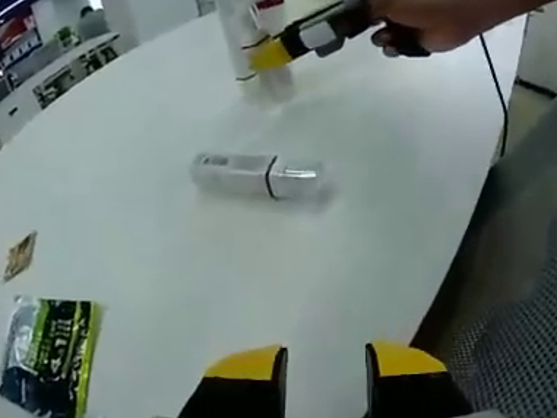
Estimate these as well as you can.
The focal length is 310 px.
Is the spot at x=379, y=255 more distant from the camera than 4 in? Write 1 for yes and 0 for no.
1
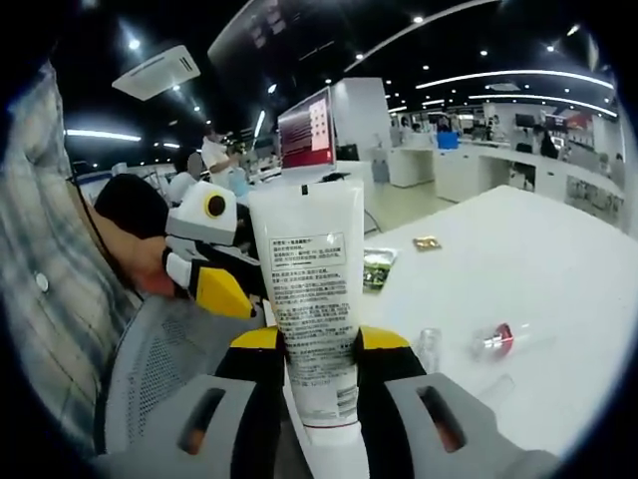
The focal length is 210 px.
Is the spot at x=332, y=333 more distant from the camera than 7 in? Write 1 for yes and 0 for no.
0
